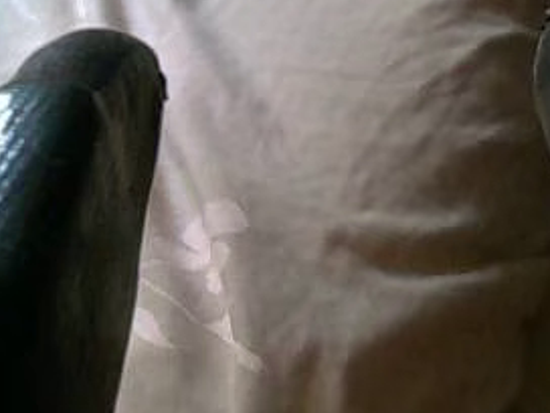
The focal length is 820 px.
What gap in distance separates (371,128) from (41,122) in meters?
0.258

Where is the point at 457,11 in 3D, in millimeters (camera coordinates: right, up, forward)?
(87, 92, 373)

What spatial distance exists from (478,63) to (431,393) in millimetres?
158

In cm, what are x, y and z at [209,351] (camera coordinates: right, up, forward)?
(-1.9, -4.4, 24.8)

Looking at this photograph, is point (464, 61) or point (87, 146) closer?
point (87, 146)

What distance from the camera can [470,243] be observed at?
0.964 feet

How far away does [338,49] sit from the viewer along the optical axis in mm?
364

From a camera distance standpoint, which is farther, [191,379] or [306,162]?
[306,162]

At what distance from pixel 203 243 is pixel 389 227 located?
0.213 ft

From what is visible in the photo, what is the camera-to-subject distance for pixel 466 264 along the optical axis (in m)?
0.289

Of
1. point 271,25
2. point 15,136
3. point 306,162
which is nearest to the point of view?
point 15,136

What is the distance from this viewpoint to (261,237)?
0.914ft

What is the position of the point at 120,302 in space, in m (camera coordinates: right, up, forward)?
(-0.015, -0.009, 0.082)

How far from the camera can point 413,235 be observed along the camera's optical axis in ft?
0.930

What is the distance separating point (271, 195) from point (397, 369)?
80 millimetres

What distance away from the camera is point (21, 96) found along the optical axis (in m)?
0.074

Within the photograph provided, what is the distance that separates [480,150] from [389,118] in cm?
4.0

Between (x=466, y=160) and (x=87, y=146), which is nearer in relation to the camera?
(x=87, y=146)

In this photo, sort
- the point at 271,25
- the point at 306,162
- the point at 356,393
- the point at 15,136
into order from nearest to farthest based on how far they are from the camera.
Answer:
the point at 15,136, the point at 356,393, the point at 306,162, the point at 271,25

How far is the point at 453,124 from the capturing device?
0.325 metres

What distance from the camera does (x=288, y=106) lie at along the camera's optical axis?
13.28 inches

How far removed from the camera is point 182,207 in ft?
0.983

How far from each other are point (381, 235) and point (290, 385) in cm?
6.9
